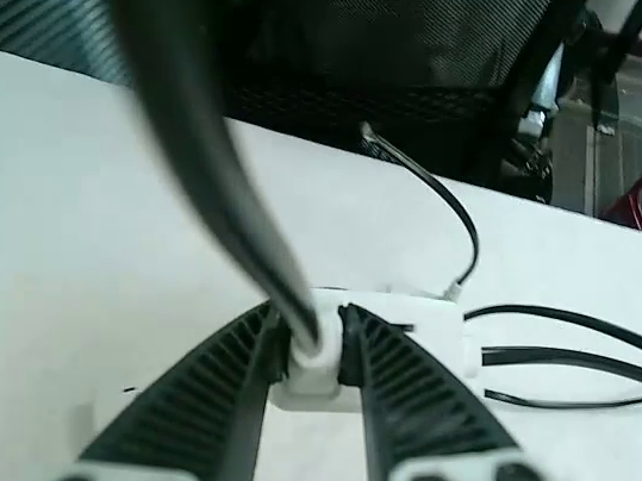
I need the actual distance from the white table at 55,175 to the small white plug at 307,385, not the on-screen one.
0.356 metres
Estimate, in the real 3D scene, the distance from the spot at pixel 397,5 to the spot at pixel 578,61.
It's about 0.646 metres.
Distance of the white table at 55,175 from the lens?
Somewhere near 0.414 metres.
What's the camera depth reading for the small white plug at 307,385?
About 0.130 metres.
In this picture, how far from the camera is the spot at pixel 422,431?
It's roughly 0.087 metres from the lens.
